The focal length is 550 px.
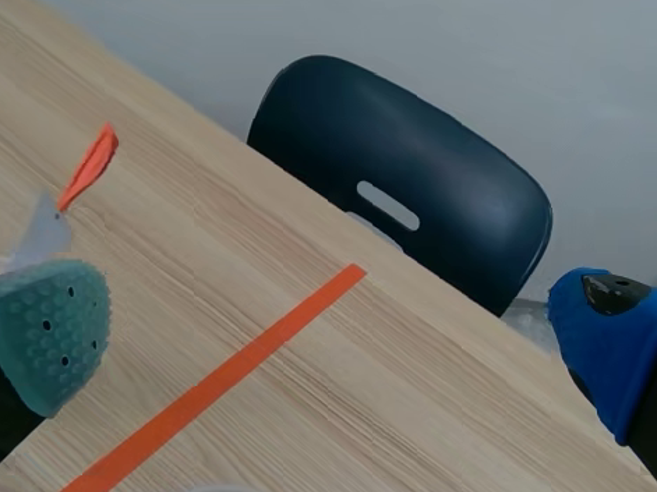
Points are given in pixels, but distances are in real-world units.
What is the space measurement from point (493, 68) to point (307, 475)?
1.022 metres

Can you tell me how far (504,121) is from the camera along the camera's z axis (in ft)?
4.125

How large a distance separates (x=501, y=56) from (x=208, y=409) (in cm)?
101.4

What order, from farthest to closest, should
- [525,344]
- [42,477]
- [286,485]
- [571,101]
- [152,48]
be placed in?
1. [571,101]
2. [152,48]
3. [525,344]
4. [286,485]
5. [42,477]

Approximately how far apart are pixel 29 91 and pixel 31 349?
636 mm

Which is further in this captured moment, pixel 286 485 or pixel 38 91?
pixel 38 91

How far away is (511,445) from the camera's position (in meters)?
0.457

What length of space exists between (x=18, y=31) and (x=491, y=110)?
91.9 cm

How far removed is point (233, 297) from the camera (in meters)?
0.496

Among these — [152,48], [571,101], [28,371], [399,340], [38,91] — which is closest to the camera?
[28,371]

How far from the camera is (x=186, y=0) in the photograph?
3.329 feet

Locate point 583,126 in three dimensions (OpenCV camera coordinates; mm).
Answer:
(612, -289, 1267)

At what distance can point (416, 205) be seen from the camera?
0.752 metres

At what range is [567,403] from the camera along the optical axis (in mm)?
511

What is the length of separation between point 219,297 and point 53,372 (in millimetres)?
397

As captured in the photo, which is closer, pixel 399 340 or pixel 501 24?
pixel 399 340

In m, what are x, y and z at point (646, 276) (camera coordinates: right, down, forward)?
(1.013, 0.096, 1.642)

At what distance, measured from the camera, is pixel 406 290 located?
56.7 centimetres

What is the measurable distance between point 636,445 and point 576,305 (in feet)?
0.088

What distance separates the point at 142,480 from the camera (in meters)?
0.359

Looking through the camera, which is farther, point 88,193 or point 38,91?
point 38,91

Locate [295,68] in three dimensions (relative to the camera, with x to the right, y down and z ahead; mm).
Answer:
(-44, -244, 771)

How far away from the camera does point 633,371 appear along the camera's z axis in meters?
0.085
